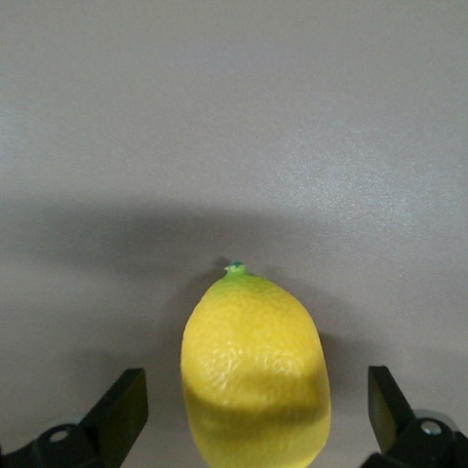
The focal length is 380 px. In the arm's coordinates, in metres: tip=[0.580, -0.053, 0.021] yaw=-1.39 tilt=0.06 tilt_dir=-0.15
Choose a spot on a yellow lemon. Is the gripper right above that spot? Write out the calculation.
Yellow lemon: at (255, 375)
Spot straight below the gripper: (258, 372)
Gap right in the picture: about 0.001 m
Gap up in the picture: about 0.014 m
Picture right, in the arm's axes = (cos(yaw), sin(yaw)) = (cos(-1.39), sin(-1.39)) = (0.180, -0.984)
Picture up, in the arm's axes = (-sin(yaw), cos(yaw)) = (0.984, 0.180)
Move = gap right * picture right + gap up * picture up = 0.001 * (0.180, -0.984) + 0.014 * (0.984, 0.180) = (0.014, 0.002) m
Goal = tip + move = (0.580, -0.053) + (0.014, 0.002) = (0.594, -0.051) m
Distance to move = sqrt(0.014^2 + 0.002^2) = 0.014 m
Lined up (within 0.02 m)? 0.014 < 0.02, so yes
